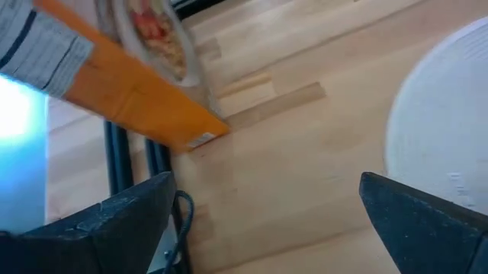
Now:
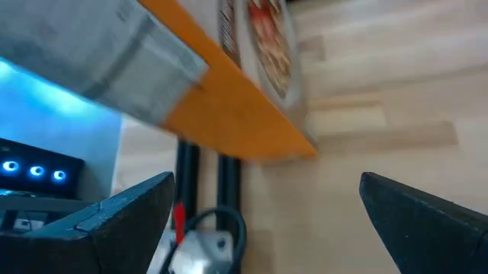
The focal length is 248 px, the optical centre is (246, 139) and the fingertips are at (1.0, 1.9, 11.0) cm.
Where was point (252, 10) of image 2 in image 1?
[135, 16]
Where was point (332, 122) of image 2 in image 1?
[235, 103]
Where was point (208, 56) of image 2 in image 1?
[90, 36]
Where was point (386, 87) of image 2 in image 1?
[271, 67]
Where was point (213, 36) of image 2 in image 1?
[94, 22]
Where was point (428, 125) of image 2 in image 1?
[305, 88]
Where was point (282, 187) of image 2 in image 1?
[207, 165]
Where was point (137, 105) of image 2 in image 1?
[37, 76]
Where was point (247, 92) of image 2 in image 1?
[133, 67]
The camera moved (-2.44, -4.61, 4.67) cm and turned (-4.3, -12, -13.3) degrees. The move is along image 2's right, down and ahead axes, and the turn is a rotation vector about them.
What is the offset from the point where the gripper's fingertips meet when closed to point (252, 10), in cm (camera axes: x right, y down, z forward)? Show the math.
In image 1: (135, 16)
Lens distortion: small, but the parallax is too slight for a reliable depth
Depth by eye ≈ 15.8 cm
Right of the camera = (x - centre x) * depth / focal length = (252 - 246) * 15.8 / 248 = 0.4 cm
Down from the camera = (y - centre y) * depth / focal length = (10 - 139) * 15.8 / 248 = -8.2 cm
From the fingertips = (right, down, depth) - fingertips = (0.4, -8.2, 15.8) - (1.0, 1.9, 11.0) = (-0.6, -10.1, 4.8) cm
Between the fingers? no
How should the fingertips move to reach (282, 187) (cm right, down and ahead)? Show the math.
In image 1: (207, 165)
Lens distortion: small
Without the rotation = (207, 165) rotated by (4.3, 12, 13.3) degrees = (256, 143)
Disparity in y = 143 - 187 = -44 px
Pixels from centre = 143 - 139 = 4 px
Depth = (focal length * move down - pixels from centre * move ahead) / disparity = (248 * (-4.61) - 4 * 4.67) / (-44) = (-1143.28 - 18.68) / (-44) = -1161.96 / (-44) = 26.4 cm
Right of the camera = (x - centre x) * depth / focal length = (282 - 246) * 26.4 / 248 = 3.8 cm
Down from the camera = (y - centre y) * depth / focal length = (187 - 139) * 26.4 / 248 = 5.1 cm
From the fingertips = (right, down, depth) - fingertips = (3.8, 5.1, 26.4) - (1.0, 1.9, 11.0) = (2.8, 3.2, 15.4) cm
Between the fingers? no
